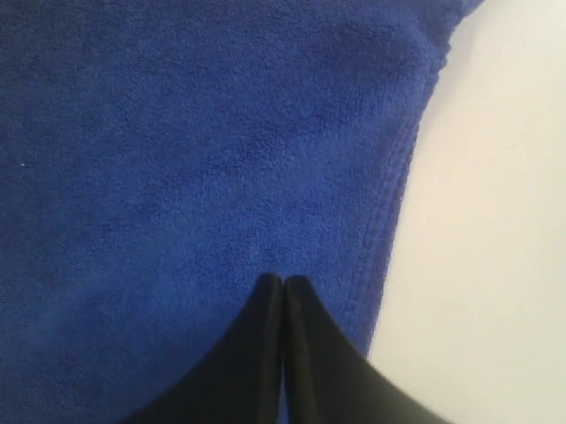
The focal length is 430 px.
Distance between pixel (208, 390) and pixel (464, 325) please
A) 72 mm
B) 111 mm

B)

Estimate the true distance between pixel (370, 136) and pixel (475, 98).
A) 80 mm
B) 8 mm
C) 18 mm
D) 38 mm

D)

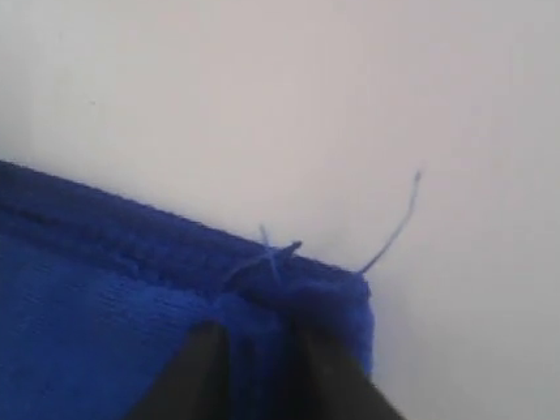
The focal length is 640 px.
Distance between the blue towel near (42, 350) and pixel (155, 342) please
A) 13 mm
B) 28 mm

B)

Estimate the true distance between pixel (31, 41) and pixel (376, 188).
A) 295 mm
B) 169 mm
C) 513 mm
D) 97 mm

D)

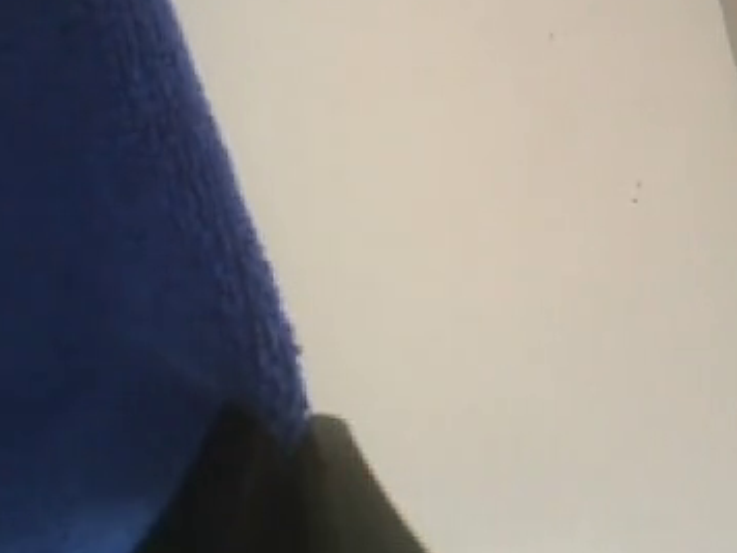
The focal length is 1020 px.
Distance between pixel (508, 5) and pixel (713, 239) please
A) 123 mm
B) 217 mm
C) 380 mm

A)

Estimate the true distance between pixel (528, 129) and pixel (346, 464).
A) 442 mm
B) 213 mm

B)

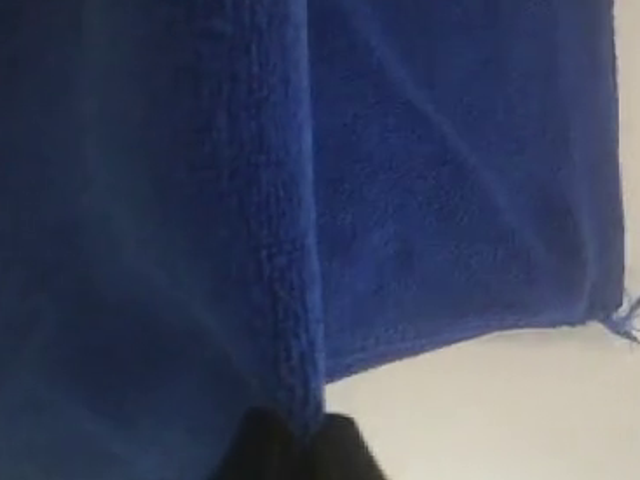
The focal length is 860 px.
Distance between pixel (614, 435) and pixel (513, 397) please
A) 27 mm
B) 51 mm

B)

Estimate the true distance between pixel (501, 231) and pixel (548, 163).
A) 29 mm
B) 16 mm

A)

